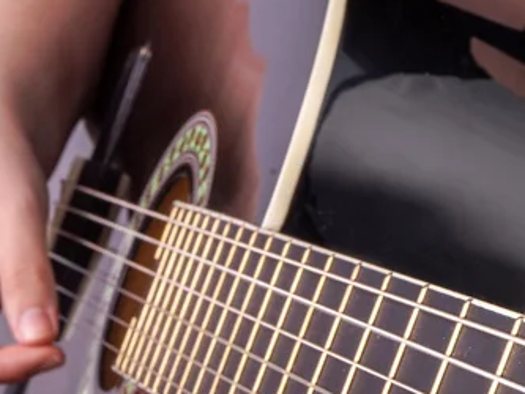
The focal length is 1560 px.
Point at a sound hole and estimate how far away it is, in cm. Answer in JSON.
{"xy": [141, 273], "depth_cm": 57.8}
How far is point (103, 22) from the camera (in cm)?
66.3
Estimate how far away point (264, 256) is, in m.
0.462
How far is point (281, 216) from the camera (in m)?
0.485
